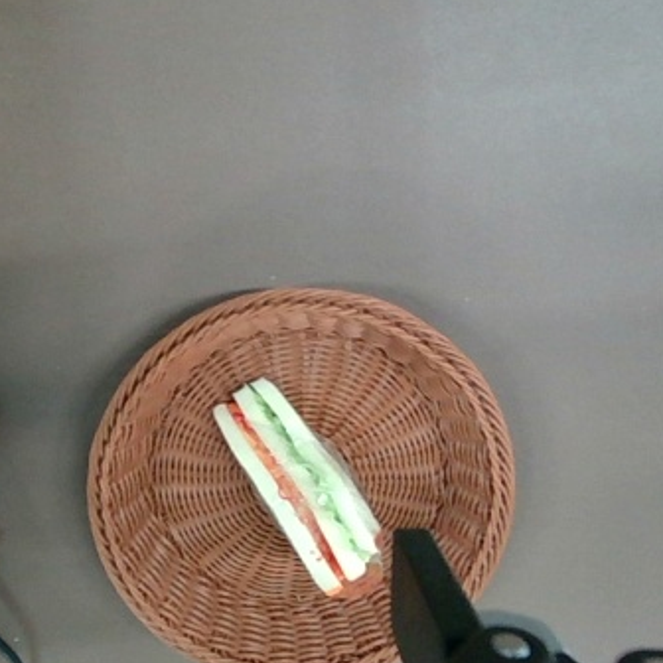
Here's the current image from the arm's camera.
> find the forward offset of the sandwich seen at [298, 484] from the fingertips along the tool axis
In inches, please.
12.0
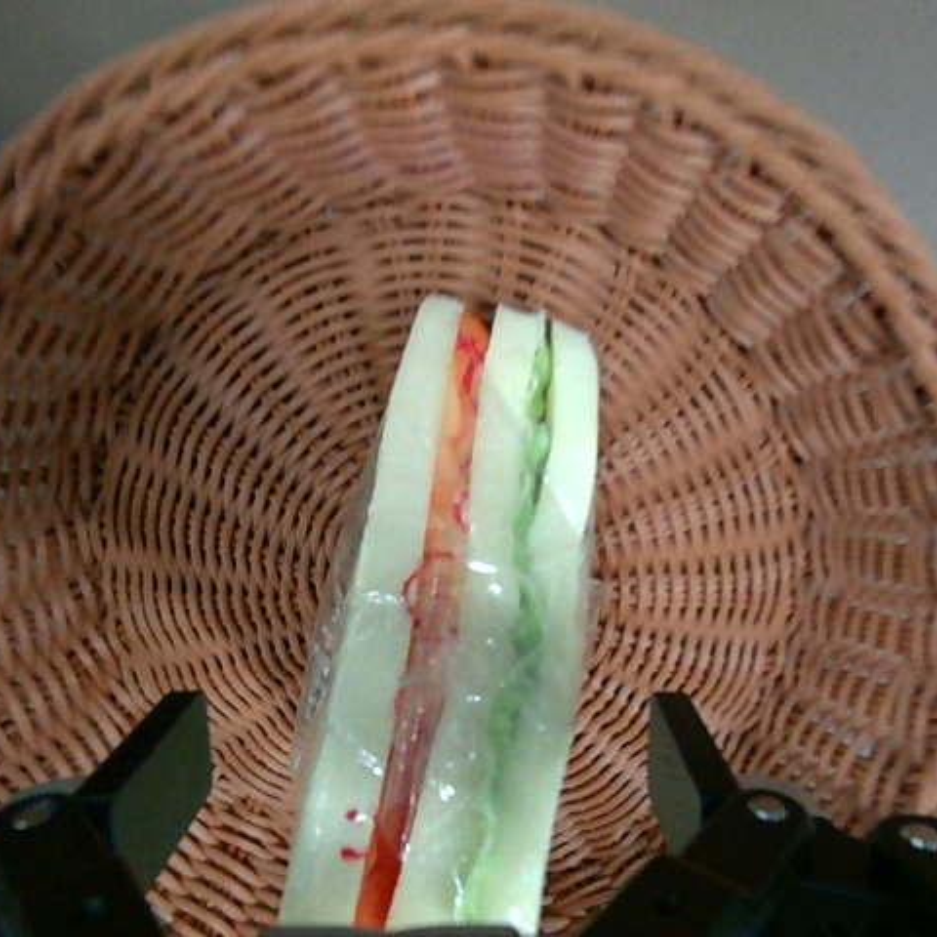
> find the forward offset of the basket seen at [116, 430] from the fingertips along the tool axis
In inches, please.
2.9
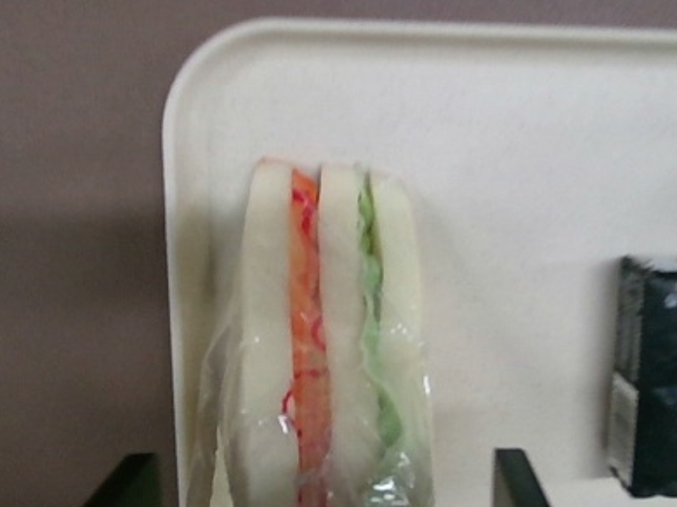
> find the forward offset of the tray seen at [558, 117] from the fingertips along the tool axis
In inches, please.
2.7
